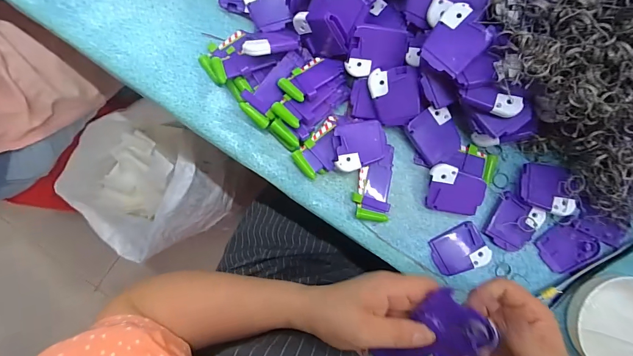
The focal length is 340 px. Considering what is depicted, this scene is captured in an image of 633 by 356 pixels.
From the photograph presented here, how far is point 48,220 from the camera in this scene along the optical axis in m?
1.159

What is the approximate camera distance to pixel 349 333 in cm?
28.0

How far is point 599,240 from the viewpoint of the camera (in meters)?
0.391

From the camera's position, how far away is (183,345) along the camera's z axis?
315mm

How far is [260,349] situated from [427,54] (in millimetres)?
310

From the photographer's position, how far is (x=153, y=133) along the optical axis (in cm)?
87.1

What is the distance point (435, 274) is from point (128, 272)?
1066 millimetres

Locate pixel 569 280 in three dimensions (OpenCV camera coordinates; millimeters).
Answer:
(290, 117, 390)

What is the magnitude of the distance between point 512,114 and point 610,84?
7.5 cm

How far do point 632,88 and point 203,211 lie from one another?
75.1 centimetres

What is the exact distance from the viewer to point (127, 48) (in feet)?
1.369

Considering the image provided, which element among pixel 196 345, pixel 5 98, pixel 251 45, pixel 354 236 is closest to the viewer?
pixel 196 345

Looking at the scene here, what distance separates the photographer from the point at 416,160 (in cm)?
40.5

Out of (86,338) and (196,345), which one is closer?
(86,338)

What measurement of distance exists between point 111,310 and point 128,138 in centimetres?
60.5

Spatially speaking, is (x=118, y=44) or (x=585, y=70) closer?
(x=585, y=70)

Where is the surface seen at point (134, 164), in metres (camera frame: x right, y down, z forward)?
(-0.446, -0.034, 0.833)

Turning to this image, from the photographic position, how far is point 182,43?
41.8cm

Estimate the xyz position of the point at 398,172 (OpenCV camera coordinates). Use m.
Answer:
(0.098, -0.007, 0.405)

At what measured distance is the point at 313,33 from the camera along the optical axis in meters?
0.380

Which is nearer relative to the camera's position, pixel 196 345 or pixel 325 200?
pixel 196 345

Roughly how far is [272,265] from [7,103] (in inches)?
19.64

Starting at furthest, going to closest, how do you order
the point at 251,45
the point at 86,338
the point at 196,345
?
the point at 251,45 > the point at 196,345 > the point at 86,338
